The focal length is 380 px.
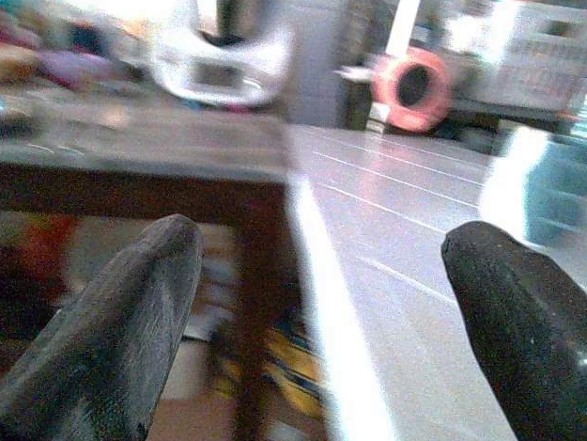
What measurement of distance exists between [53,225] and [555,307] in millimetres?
1100

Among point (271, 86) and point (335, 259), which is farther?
point (271, 86)

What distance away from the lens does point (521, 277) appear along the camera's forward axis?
0.07 m

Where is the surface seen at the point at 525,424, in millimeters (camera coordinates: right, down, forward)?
(42, 37, 68)

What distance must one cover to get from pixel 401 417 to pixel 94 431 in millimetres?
123

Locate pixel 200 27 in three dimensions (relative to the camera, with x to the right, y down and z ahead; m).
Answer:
(-0.197, -0.408, 0.799)

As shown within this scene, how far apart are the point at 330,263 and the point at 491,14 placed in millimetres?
721

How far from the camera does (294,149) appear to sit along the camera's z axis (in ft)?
1.73

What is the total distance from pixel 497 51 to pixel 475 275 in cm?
79.0

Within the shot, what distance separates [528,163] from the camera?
307 mm

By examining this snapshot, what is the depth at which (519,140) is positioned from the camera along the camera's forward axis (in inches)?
12.36

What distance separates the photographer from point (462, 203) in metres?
0.39

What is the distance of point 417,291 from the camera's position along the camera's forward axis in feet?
0.76

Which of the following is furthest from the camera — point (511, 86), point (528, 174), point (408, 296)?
point (511, 86)

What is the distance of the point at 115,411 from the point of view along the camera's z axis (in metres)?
0.06

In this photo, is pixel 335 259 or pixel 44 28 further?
pixel 44 28

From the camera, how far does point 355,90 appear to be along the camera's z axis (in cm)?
83.2

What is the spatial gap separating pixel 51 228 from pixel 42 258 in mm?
79

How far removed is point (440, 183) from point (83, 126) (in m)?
0.47

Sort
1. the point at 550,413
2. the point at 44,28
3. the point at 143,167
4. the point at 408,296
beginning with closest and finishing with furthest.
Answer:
the point at 550,413 → the point at 408,296 → the point at 143,167 → the point at 44,28

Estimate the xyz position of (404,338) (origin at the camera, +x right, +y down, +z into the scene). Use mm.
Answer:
(55, 59, 190)

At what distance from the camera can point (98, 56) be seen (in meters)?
0.89

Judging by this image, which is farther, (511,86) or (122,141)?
(511,86)
